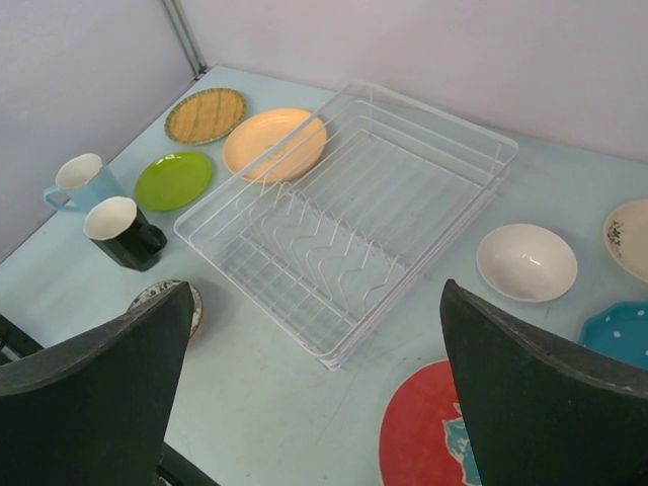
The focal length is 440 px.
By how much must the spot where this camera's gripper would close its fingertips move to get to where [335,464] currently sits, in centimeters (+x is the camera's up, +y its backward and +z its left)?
(-24.2, -35.8, -1.6)

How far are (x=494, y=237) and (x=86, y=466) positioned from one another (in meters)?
0.593

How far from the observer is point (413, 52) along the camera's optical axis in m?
0.755

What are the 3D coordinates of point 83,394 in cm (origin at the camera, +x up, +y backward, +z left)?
(-2.7, -7.8, 4.4)

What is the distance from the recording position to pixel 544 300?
21.89 inches

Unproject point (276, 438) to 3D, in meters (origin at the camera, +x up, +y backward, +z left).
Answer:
(-0.241, -0.535, 0.058)

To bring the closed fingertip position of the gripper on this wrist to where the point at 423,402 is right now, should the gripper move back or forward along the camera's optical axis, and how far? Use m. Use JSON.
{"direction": "forward", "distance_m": 0.366}

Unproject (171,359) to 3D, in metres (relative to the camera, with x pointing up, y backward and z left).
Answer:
(-0.034, -0.125, 0.044)

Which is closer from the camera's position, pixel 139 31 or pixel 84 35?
pixel 84 35

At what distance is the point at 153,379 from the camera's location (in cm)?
11.1

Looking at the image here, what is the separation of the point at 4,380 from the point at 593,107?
2.576 feet

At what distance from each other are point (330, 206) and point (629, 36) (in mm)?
471

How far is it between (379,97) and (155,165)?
46.1 cm

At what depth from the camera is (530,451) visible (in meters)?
0.087

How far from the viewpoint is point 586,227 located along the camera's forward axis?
633mm

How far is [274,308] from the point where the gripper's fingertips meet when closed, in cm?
50.3

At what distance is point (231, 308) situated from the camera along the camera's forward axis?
2.143 ft

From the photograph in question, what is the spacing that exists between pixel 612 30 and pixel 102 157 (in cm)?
97.0

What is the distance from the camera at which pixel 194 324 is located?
0.630m

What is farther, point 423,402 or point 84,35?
point 84,35

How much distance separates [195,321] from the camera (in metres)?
0.631

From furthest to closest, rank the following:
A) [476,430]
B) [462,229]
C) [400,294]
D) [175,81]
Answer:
[175,81]
[462,229]
[400,294]
[476,430]

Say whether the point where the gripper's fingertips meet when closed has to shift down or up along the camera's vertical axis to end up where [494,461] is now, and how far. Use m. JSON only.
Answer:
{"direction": "down", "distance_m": 0.035}

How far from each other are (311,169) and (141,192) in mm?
324

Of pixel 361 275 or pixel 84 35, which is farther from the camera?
pixel 84 35

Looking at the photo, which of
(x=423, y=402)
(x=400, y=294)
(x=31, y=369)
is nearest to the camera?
(x=31, y=369)

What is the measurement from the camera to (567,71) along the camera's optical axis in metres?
0.641
